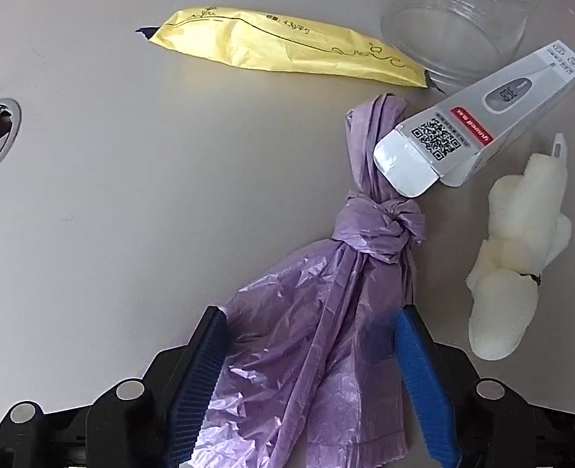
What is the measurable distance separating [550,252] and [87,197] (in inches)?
7.48

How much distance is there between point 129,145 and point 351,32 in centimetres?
11.6

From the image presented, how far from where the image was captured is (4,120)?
0.555 feet

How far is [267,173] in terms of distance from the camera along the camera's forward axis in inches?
6.19

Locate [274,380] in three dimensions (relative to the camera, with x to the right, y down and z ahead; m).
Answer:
(-0.005, 0.047, 0.118)

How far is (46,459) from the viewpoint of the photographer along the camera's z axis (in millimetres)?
59

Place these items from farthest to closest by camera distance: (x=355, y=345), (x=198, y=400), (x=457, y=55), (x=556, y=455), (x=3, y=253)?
(x=457, y=55) → (x=3, y=253) → (x=355, y=345) → (x=198, y=400) → (x=556, y=455)

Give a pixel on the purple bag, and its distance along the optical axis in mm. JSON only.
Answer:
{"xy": [311, 379], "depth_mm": 115}

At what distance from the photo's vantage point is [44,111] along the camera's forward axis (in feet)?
0.564

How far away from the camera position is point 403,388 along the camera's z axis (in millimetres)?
119

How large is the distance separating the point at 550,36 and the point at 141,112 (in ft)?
0.979

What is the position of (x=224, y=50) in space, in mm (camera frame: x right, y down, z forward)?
(-31, -87, 167)

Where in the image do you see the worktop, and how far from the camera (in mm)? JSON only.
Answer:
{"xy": [63, 238], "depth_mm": 143}

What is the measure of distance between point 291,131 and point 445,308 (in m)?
0.099

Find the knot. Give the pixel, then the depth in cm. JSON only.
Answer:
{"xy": [382, 226], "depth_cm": 13.4}

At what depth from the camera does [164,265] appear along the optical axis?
0.140m

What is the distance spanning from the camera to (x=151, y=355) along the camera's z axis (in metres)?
0.126

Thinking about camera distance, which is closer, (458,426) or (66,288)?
(458,426)

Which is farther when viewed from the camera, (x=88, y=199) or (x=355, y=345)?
(x=88, y=199)

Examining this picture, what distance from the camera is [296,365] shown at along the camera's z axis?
0.391ft
